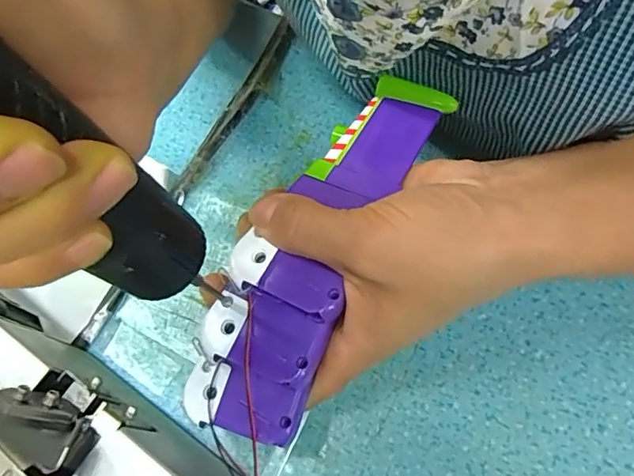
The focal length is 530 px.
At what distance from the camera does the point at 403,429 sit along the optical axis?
0.813ft

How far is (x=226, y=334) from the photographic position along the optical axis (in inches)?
8.62

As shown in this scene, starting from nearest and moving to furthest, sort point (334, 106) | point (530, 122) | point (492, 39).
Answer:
point (492, 39), point (530, 122), point (334, 106)

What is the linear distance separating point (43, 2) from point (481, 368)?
228mm

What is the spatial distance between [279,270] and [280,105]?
155mm

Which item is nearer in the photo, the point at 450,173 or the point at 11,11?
the point at 11,11

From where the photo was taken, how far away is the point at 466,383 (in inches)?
9.93

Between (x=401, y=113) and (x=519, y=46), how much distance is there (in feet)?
0.187

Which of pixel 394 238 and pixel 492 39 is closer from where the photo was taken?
pixel 394 238

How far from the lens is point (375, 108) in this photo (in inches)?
9.51

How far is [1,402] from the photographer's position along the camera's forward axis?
18.4 cm

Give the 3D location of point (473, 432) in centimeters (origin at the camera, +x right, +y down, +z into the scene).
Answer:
(7.2, 9.0, 24.4)

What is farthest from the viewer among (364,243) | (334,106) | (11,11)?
(334,106)

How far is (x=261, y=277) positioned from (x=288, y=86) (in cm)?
16.8

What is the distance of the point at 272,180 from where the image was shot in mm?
314

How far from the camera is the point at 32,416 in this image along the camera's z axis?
186 mm

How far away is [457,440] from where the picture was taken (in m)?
0.243

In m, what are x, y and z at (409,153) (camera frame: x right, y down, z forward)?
(0.040, -0.037, 0.227)

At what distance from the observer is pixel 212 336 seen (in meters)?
0.222

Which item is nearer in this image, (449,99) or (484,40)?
(484,40)

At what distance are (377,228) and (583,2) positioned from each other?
0.330ft

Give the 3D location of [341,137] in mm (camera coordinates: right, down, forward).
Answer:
(11, -45, 238)

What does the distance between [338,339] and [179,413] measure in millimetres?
110
